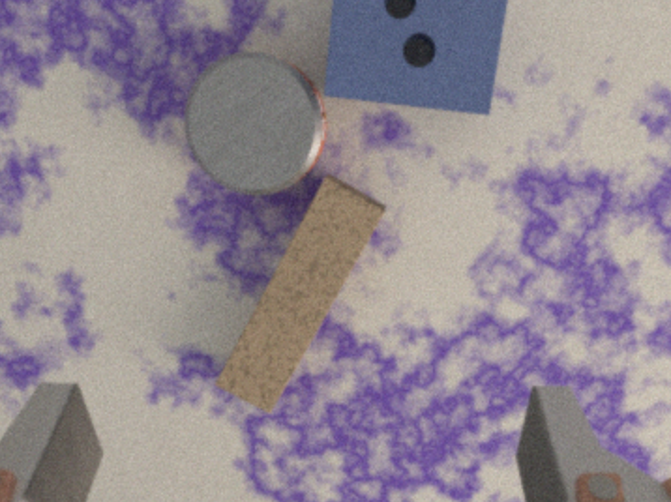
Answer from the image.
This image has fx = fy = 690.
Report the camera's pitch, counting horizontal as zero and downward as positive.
77 degrees
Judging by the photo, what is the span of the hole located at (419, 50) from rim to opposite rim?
19 mm
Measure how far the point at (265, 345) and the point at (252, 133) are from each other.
139 mm
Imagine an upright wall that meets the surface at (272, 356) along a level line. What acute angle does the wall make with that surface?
90 degrees
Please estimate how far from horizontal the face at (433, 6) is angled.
0 degrees
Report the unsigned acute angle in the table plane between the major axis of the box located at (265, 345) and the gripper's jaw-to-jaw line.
61 degrees
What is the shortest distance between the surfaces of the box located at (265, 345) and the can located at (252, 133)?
11 mm
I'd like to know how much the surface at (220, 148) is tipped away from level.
0 degrees
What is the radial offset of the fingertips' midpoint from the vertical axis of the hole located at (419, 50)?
95 mm
